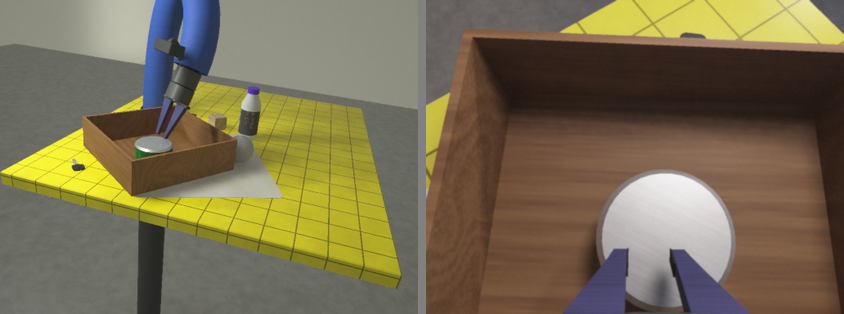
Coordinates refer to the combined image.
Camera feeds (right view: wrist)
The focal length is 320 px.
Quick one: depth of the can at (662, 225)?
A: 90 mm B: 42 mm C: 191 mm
C
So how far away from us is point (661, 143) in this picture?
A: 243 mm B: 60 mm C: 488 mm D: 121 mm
A
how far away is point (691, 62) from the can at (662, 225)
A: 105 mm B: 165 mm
A
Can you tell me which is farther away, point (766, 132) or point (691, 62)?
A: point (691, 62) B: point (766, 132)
B
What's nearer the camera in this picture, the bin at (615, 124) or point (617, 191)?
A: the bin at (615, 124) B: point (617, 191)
B
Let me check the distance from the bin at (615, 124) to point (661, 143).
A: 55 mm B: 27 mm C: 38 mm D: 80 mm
C
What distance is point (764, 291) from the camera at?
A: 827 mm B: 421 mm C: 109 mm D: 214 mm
D
